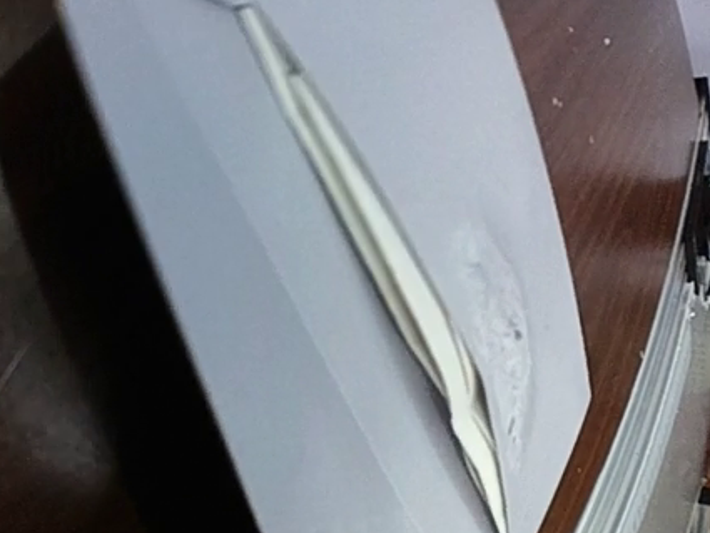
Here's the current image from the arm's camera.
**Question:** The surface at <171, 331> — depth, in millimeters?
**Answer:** 86

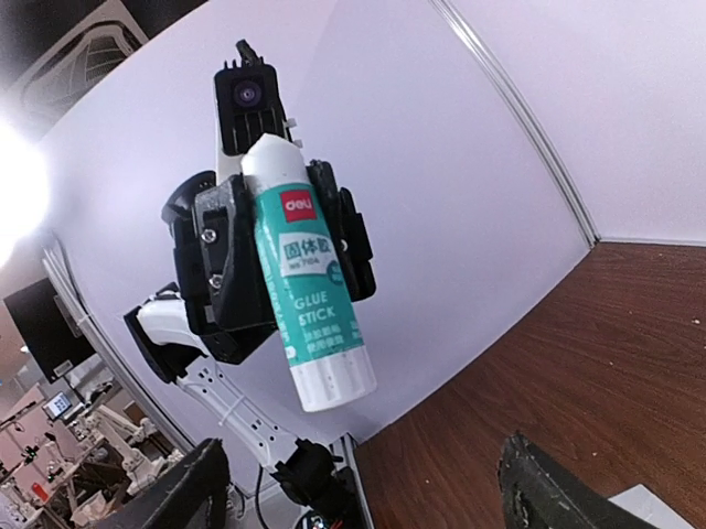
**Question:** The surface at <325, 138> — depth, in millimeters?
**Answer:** 681

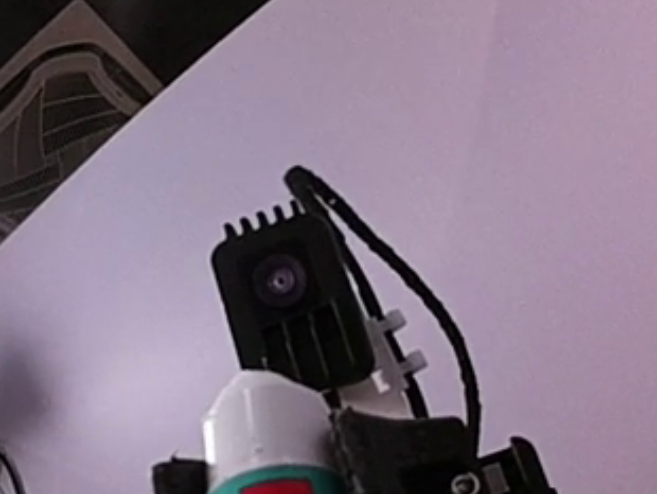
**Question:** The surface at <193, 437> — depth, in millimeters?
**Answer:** 694

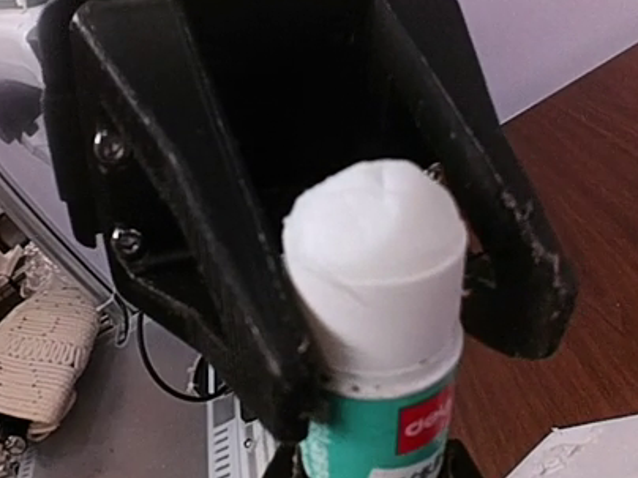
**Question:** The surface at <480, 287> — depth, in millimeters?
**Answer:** 86

